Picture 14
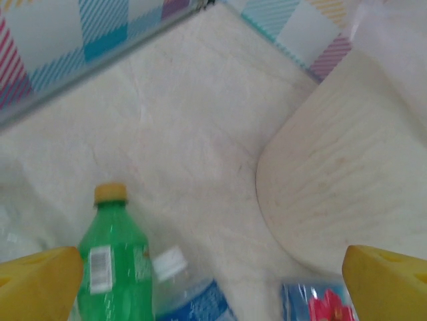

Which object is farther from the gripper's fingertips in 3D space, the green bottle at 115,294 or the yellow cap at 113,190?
yellow cap
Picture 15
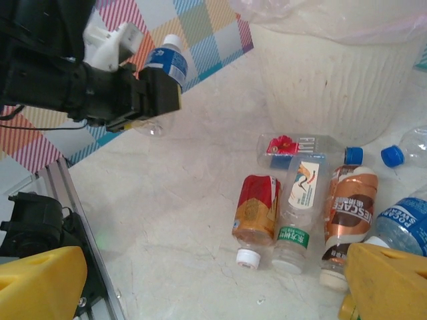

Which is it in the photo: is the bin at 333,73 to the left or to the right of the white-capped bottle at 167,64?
right
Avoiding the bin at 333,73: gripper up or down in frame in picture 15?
down
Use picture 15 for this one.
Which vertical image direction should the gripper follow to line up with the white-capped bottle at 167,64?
up
